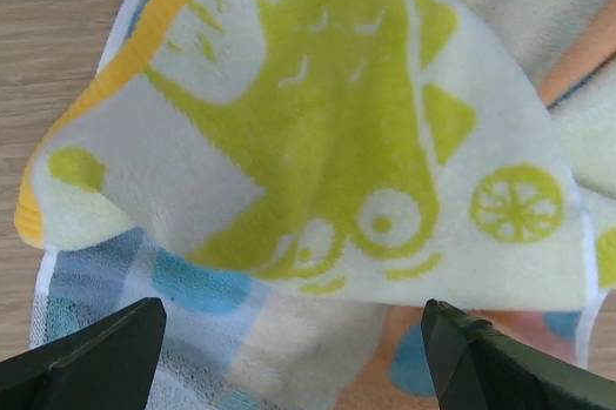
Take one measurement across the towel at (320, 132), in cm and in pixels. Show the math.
Actual span ≈ 18.5 cm
Edges: (58, 122), (559, 142)
Span in pixels = √((559 - 58)² + (142 - 122)²) = 501 px
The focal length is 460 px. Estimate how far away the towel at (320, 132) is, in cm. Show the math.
Distance from the camera = focal length × actual span / span in pixels = 460 × 18.5 / 501 = 17.0 cm
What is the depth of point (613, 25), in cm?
17.3
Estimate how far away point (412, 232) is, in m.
0.18
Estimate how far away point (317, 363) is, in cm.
22.3
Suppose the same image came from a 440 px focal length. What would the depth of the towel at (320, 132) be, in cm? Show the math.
Distance from the camera = focal length × actual span / span in pixels = 440 × 18.5 / 501 = 16.2 cm
